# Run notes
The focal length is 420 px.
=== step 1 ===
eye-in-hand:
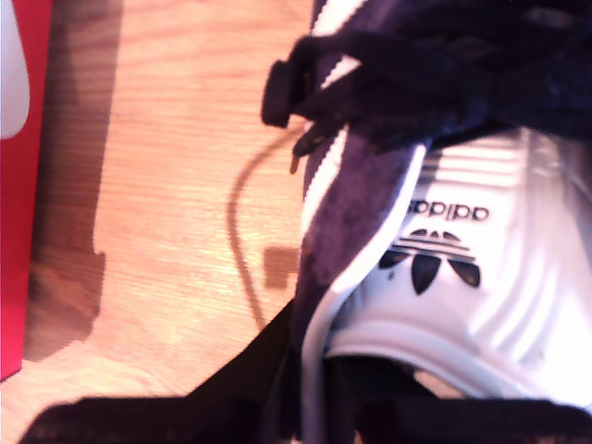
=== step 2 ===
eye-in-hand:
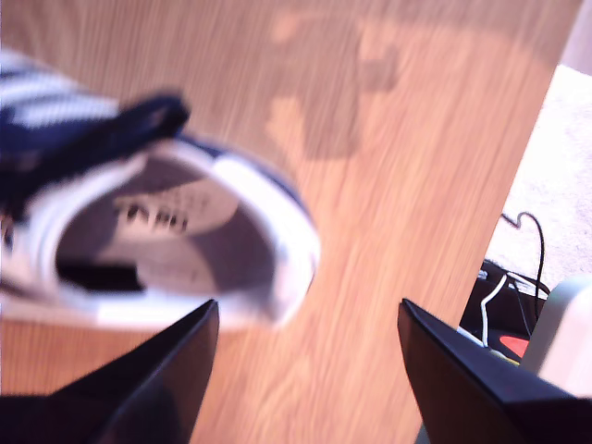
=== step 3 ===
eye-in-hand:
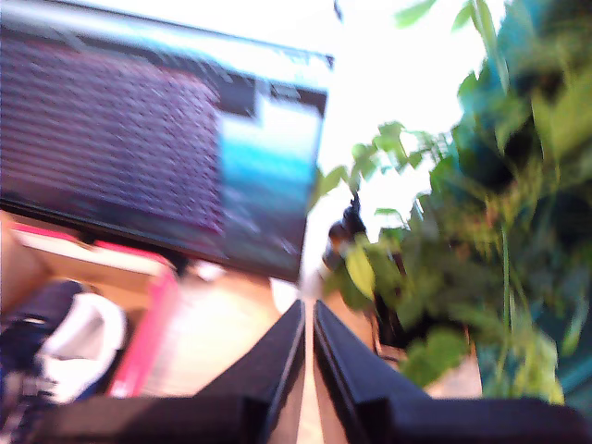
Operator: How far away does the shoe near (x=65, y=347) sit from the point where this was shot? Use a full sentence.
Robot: Seen from the camera, the shoe near (x=65, y=347) lies at a depth of 486 mm.
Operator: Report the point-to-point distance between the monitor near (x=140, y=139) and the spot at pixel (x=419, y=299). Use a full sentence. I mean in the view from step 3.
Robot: Taking depth into account, the monitor near (x=140, y=139) and the spot at pixel (x=419, y=299) are 330 mm apart.
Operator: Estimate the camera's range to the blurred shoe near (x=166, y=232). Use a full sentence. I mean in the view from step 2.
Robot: The z-distance from the camera to the blurred shoe near (x=166, y=232) is 224 mm.
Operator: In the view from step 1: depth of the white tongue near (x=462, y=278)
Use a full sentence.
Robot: The z-distance from the camera to the white tongue near (x=462, y=278) is 82 mm.
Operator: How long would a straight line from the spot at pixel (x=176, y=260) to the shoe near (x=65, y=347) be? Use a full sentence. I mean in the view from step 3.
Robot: Measured point to point, the spot at pixel (x=176, y=260) and the shoe near (x=65, y=347) are 213 mm apart.
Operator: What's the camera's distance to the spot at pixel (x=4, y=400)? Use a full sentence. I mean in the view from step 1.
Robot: Looking through the camera, the spot at pixel (x=4, y=400) is about 210 mm away.
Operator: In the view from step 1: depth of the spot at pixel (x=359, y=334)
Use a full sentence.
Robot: Relative to the camera, the spot at pixel (x=359, y=334) sits at a depth of 84 mm.
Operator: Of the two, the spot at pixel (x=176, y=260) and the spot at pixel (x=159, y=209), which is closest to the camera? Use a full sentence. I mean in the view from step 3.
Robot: Between the spot at pixel (x=176, y=260) and the spot at pixel (x=159, y=209), the lens is nearest to the spot at pixel (x=159, y=209).
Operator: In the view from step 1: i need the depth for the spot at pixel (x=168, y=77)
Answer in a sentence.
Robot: The distance from the camera to the spot at pixel (x=168, y=77) comes out to 177 mm.
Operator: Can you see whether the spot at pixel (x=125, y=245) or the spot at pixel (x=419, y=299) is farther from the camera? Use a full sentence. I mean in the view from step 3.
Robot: For the spot at pixel (x=125, y=245) versus the spot at pixel (x=419, y=299), the deeper object is the spot at pixel (x=125, y=245).
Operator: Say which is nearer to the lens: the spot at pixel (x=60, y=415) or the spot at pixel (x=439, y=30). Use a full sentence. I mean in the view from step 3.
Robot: For the spot at pixel (x=60, y=415) versus the spot at pixel (x=439, y=30), closer to the camera is the spot at pixel (x=60, y=415).
